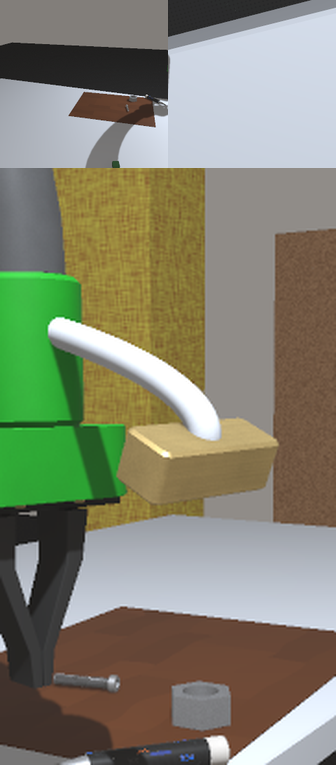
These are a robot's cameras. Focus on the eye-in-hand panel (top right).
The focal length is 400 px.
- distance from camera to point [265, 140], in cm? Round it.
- It's roughly 21 cm from the lens.
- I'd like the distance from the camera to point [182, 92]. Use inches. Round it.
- Its depth is about 8 in.
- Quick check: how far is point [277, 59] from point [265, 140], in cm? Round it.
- Roughly 5 cm in a straight line.
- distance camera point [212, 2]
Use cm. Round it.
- Depth: 78 cm.
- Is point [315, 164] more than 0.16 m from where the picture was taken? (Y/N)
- Y.
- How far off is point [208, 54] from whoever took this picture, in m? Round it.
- About 0.19 m from the camera.
